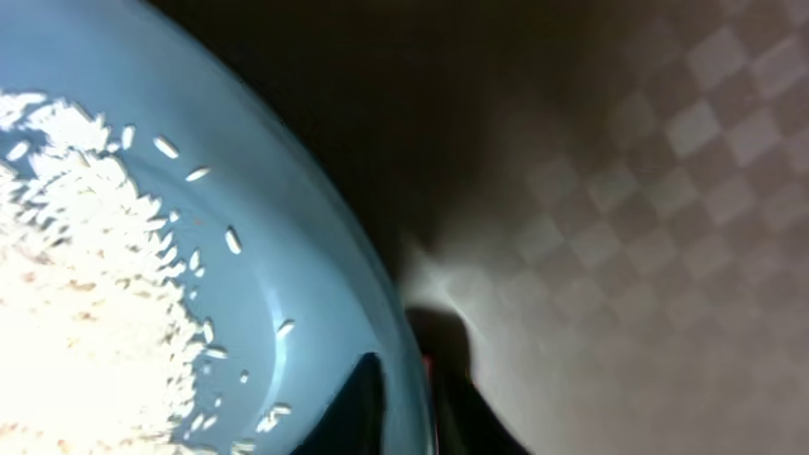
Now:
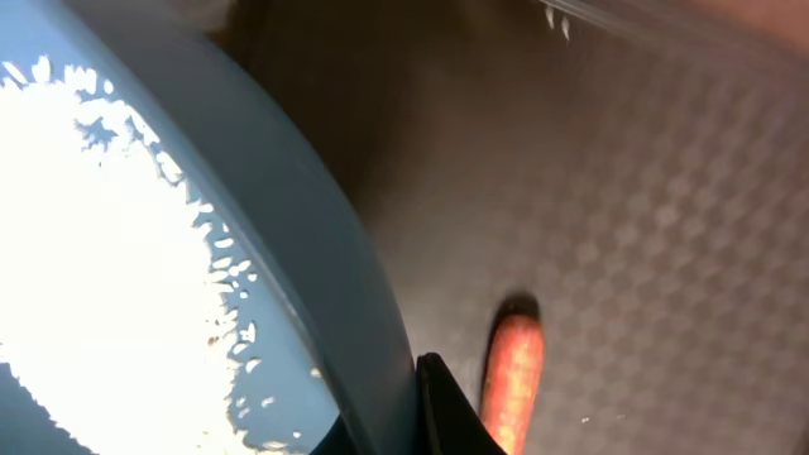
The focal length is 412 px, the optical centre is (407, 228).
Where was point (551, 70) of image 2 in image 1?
out of view
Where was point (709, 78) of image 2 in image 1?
out of view
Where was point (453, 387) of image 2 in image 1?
on the gripper
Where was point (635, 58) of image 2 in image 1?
out of view
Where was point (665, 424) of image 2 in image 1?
out of view
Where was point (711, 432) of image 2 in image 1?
out of view
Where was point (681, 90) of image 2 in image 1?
out of view
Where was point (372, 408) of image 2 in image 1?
on the gripper
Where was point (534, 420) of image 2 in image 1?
out of view
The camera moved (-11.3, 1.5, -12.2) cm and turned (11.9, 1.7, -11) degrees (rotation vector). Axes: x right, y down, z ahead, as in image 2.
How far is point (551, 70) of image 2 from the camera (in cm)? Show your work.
In image 1: out of view, so can't triangulate
Estimated depth ≈ 22.1 cm
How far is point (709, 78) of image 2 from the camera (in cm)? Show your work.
In image 1: out of view, so can't triangulate
Estimated depth ≈ 22.2 cm
